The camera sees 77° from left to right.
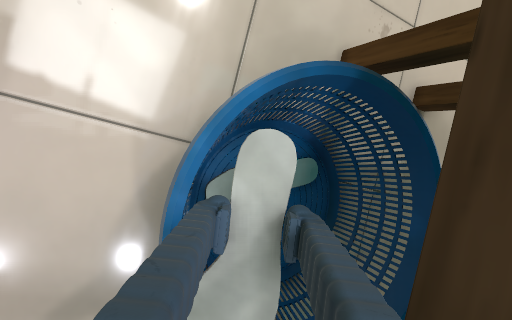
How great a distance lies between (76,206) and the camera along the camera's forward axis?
496 millimetres

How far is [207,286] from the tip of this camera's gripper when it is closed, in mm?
75

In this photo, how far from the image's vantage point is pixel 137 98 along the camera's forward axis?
0.519 metres

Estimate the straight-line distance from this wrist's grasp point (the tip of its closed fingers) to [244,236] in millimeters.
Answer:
16

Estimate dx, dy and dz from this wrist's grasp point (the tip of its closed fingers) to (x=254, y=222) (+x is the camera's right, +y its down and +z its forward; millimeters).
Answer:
(-2, -3, 4)

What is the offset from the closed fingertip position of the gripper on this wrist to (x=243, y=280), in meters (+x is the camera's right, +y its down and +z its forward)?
(-0.013, 0.052, 0.007)

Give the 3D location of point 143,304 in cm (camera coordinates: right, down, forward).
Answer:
(-3.6, 4.7, 10.3)

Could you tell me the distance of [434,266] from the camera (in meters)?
0.201

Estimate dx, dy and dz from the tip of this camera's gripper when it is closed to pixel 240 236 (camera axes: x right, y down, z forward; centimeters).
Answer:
(-1.5, 1.0, 0.5)

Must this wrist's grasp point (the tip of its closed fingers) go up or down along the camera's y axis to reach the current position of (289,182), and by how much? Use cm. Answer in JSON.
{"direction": "up", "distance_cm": 4.1}

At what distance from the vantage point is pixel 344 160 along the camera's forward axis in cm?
71.5

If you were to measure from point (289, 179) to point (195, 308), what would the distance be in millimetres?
152

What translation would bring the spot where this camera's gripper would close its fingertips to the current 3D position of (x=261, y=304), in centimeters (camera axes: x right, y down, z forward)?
(0.5, 7.5, 0.8)

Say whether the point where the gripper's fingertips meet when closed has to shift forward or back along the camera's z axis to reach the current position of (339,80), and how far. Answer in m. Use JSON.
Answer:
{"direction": "forward", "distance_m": 0.157}

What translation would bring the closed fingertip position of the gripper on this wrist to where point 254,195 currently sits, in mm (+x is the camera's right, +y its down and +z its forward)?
(-2, -29, 3)

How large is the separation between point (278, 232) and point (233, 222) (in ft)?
0.143

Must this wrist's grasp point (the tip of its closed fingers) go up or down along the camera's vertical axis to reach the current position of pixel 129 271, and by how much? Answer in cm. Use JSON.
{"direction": "down", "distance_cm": 12.6}

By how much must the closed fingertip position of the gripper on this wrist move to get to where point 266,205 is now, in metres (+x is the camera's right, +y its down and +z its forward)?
(0.009, -0.020, 0.004)

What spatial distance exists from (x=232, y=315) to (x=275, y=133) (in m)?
0.178

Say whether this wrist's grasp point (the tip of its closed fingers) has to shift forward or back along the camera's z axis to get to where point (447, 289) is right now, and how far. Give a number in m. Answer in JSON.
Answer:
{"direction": "back", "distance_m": 0.106}
